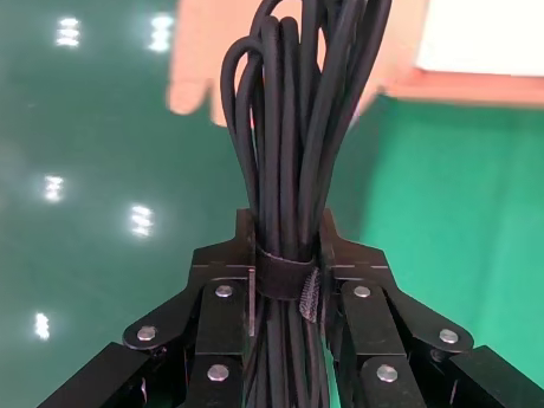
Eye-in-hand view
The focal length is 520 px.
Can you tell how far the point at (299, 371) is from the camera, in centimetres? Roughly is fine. 15 centimetres
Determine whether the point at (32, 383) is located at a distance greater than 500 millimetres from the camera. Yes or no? yes
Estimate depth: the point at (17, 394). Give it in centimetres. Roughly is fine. 90 centimetres
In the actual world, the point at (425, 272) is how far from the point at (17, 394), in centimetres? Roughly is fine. 82 centimetres
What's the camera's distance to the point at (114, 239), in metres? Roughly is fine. 0.67 metres
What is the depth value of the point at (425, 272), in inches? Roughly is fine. 16 inches
